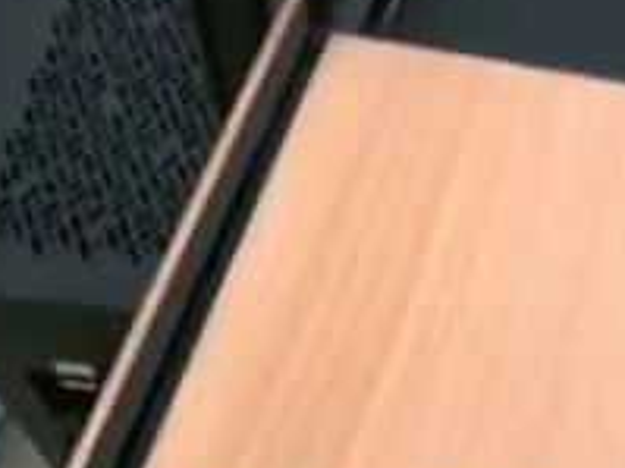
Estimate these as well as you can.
- point <431, 70> camera distance: 0.231 m
- farther target (point <136, 208>, point <491, 331>): point <136, 208>
- point <262, 334> depth value: 0.193 m
- point <406, 177> depth (from camera): 0.213 m
- depth reading for point <328, 394>: 0.185 m
